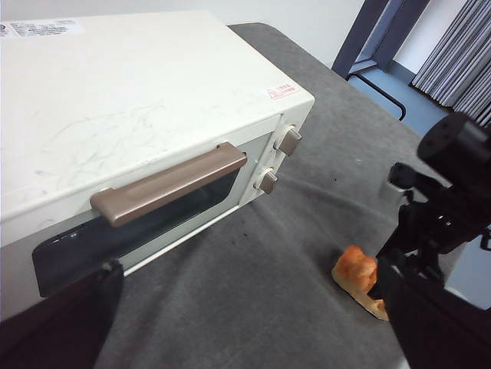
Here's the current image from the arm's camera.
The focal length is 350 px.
<question>If the image were rotated a full 360 degrees, which side would the handle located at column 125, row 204 be on, left or right? Answer in JSON.</question>
<answer>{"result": "left"}</answer>
<question>If the gripper was sweeping leftward in the camera view to line up with the handle and stopped now, which describes its error, overshot or stopped short? Answer in JSON.</question>
<answer>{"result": "stopped short"}</answer>
